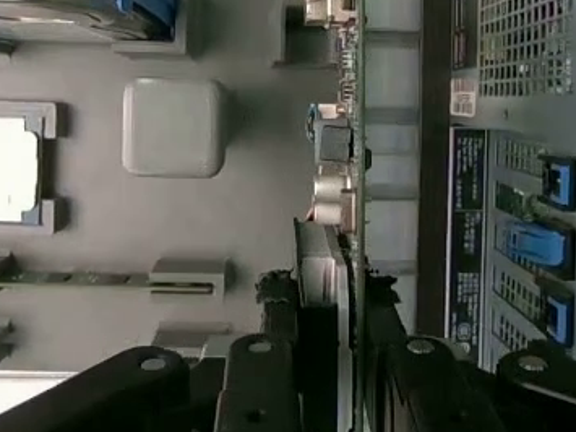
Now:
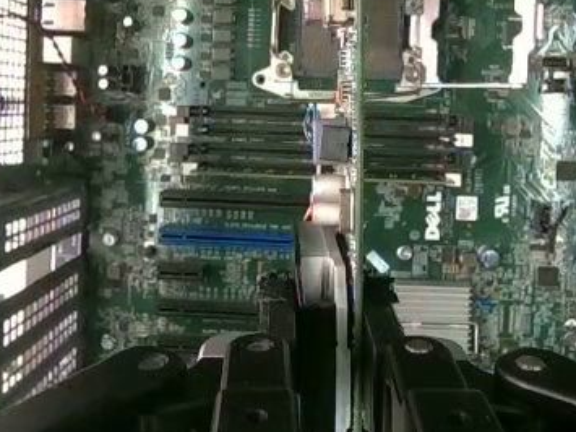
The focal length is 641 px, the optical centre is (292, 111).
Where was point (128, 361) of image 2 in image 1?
on the gripper
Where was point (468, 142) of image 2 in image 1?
out of view
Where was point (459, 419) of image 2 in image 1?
on the gripper
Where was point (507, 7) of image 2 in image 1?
out of view
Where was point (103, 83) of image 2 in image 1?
hidden
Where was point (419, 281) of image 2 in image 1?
out of view
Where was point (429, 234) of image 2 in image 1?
out of view
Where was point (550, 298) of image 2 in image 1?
out of view
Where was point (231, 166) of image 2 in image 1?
out of view
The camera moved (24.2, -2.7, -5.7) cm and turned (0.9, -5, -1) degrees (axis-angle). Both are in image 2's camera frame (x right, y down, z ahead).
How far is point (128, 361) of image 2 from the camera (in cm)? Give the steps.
Match in image 1: it moves with the camera, so can't triangulate
Depth by eye ≈ 10.0 cm
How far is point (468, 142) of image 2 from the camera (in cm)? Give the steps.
Match in image 1: out of view, so can't triangulate
Depth by eye ≈ 33.1 cm
